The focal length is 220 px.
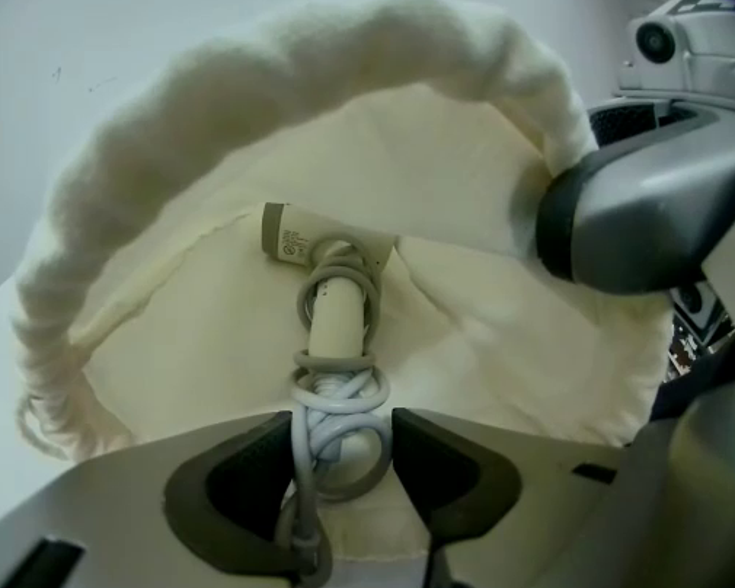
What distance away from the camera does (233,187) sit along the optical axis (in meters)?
0.237

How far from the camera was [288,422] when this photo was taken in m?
0.076

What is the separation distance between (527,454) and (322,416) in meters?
0.074

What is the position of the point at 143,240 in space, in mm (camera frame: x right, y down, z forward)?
(-236, -62, 163)

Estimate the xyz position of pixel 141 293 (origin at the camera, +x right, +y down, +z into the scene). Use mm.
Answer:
(-182, -3, 125)

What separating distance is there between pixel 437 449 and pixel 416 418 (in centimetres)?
1.9

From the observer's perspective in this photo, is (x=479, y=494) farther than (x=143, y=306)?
No

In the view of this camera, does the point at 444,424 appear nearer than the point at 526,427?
Yes

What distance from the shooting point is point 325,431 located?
7.7 cm

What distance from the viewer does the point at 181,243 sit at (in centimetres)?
17.9

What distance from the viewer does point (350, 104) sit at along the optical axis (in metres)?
0.312

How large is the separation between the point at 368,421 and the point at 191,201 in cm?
34.8

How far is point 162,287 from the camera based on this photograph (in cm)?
14.1

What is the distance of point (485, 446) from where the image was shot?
0.176 feet

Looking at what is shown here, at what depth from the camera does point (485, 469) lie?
0.143 feet

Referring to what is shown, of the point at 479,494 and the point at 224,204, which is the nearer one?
the point at 479,494
